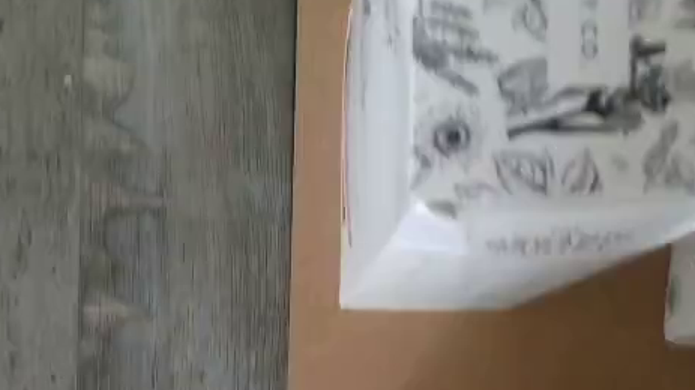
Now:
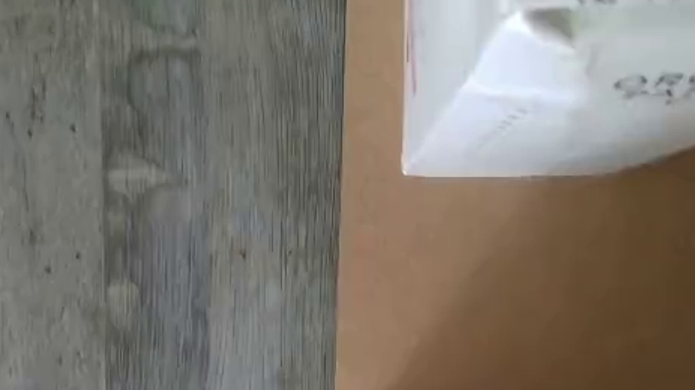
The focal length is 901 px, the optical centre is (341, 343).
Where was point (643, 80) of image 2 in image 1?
[503, 242]
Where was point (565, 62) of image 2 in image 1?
[452, 231]
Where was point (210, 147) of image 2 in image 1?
[173, 286]
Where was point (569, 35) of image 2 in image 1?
[454, 215]
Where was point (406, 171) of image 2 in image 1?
[342, 306]
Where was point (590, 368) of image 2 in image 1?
out of view
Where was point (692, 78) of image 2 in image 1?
[536, 241]
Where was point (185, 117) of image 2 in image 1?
[152, 261]
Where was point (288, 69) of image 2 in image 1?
[240, 223]
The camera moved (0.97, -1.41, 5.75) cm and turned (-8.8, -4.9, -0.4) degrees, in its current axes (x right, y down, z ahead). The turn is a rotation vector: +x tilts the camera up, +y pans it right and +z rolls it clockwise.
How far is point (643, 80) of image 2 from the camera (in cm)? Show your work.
Match in image 1: (503, 242)
Lens distortion: small
Corrected for the turn = (503, 242) rotated by (8.8, 4.9, 0.4) degrees = (592, 96)
Disparity in x = 592 − 643 = -51 px
Pixels from centre = 592 − 341 = 251 px
Depth = (focal length × move right − pixels from centre × move ahead) / disparity = (901 × 0.97 − 251 × 5.75) / (-51) = (873.97 − 1443.25) / (-51) = -569.28 / (-51) = 11.2 cm
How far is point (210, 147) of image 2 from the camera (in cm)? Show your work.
Match in image 1: (173, 286)
Lens distortion: small
Corrected for the turn = (173, 286) rotated by (8.8, 4.9, 0.4) degrees = (250, 145)
Disparity in x = 250 − 210 = 40 px
Pixels from centre = 250 − 341 = -91 px
Depth = (focal length × move right − pixels from centre × move ahead) / disparity = (901 × 0.97 − (-91) × 5.75) / 40 = (873.97 − (-523.25)) / 40 = 1397.22 / 40 = 34.9 cm
